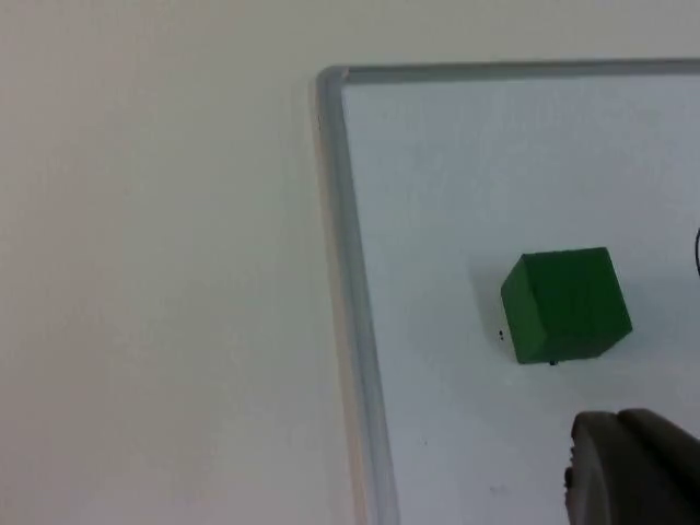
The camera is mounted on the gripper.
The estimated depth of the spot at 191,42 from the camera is 0.496 metres.
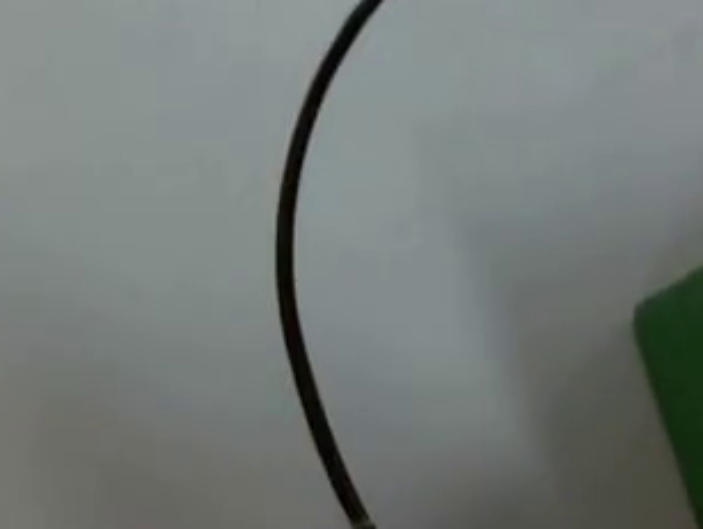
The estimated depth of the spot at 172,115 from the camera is 0.169 metres.
